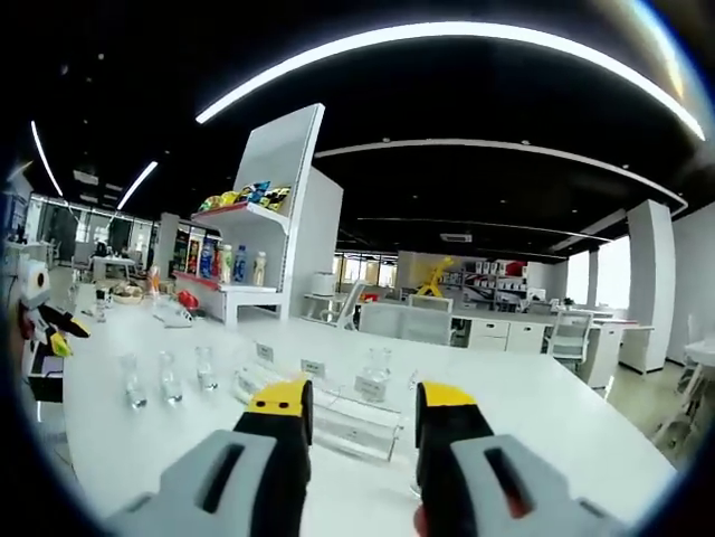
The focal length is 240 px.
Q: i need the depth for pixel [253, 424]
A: About 2 inches.
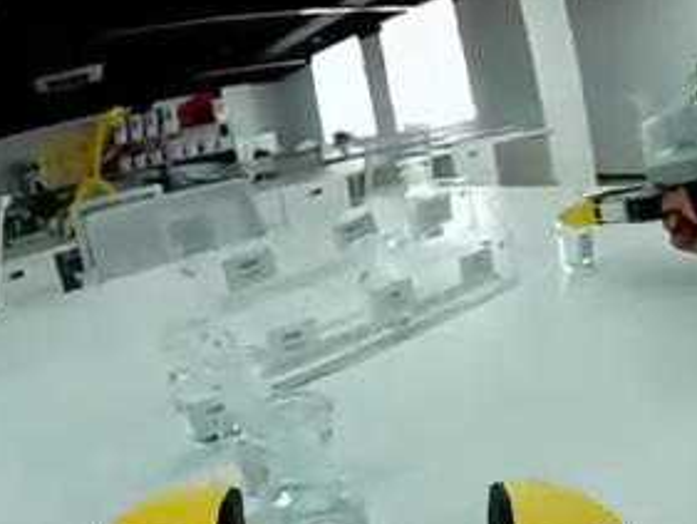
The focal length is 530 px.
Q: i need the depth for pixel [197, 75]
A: About 221 inches.
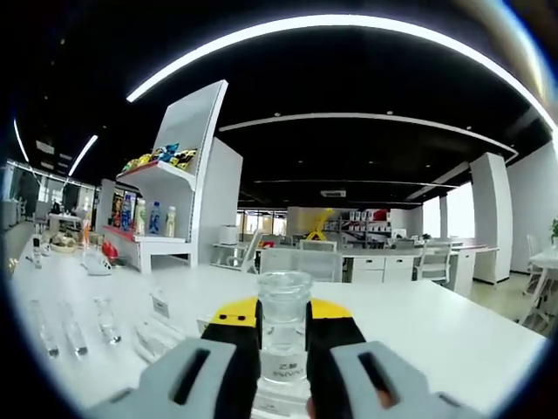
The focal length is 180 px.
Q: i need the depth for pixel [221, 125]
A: About 117 inches.
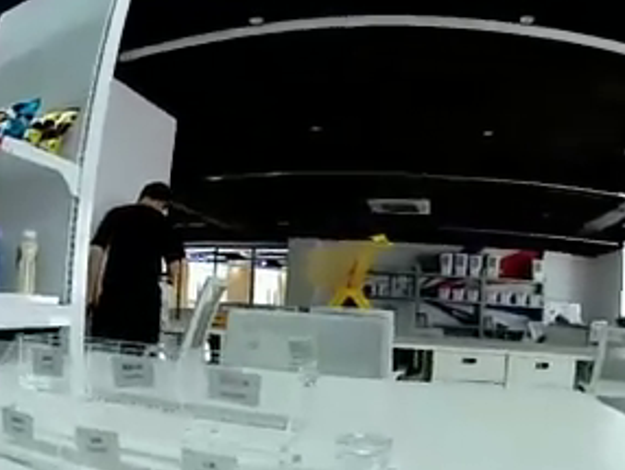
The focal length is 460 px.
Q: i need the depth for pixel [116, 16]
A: About 51 inches.
